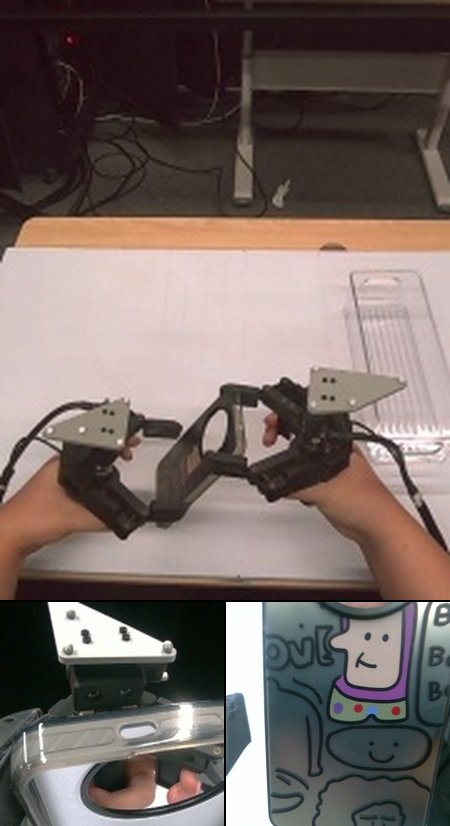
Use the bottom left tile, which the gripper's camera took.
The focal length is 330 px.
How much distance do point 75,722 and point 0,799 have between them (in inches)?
1.07

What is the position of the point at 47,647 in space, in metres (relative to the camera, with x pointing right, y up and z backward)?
(-0.183, 0.191, -0.961)

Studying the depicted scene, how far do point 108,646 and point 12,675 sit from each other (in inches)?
33.69

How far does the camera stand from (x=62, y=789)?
81mm

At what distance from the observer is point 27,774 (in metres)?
0.072

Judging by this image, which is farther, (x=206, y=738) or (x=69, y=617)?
(x=69, y=617)

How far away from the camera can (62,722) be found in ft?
0.239

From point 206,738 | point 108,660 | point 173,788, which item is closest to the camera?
point 206,738

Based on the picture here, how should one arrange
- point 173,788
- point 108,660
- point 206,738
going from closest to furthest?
point 206,738
point 108,660
point 173,788

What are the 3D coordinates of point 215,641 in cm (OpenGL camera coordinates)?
(34.2, 23.8, -103.7)

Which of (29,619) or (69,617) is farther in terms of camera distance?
(29,619)

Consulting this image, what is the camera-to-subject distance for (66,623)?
182mm

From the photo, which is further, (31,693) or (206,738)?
(31,693)

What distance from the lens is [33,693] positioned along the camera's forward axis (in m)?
0.996

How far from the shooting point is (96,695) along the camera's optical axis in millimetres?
183

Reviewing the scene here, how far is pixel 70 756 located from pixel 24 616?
36.69 inches

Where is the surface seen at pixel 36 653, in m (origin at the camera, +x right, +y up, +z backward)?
(-0.213, 0.173, -0.962)

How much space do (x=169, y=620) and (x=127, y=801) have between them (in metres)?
0.870

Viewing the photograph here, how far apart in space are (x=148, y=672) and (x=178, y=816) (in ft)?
0.324

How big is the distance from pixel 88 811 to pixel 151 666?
0.108m

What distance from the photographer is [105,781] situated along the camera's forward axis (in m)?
0.223

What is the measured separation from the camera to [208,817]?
109 millimetres

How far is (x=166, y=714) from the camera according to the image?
71 mm
